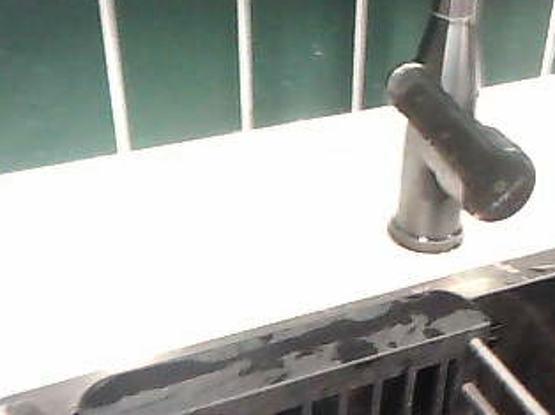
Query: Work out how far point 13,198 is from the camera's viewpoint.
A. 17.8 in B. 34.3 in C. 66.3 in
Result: A
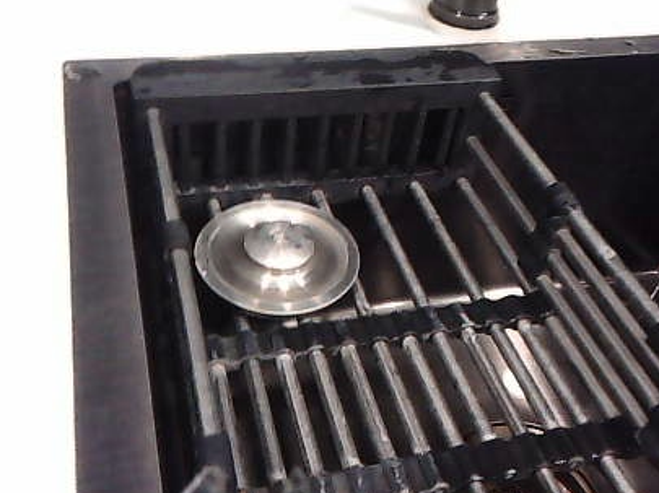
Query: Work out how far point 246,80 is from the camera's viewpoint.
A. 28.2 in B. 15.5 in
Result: B
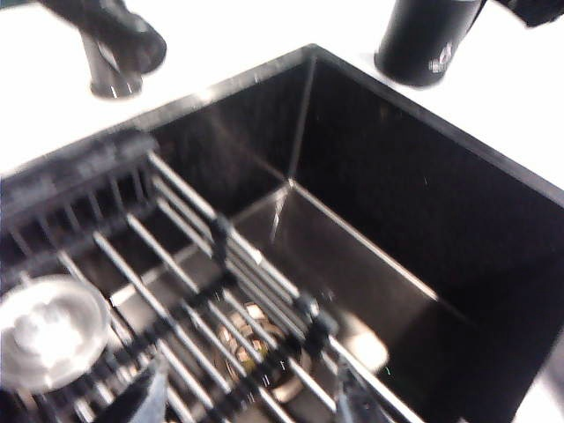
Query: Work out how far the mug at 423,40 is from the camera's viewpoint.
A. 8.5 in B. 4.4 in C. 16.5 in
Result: C
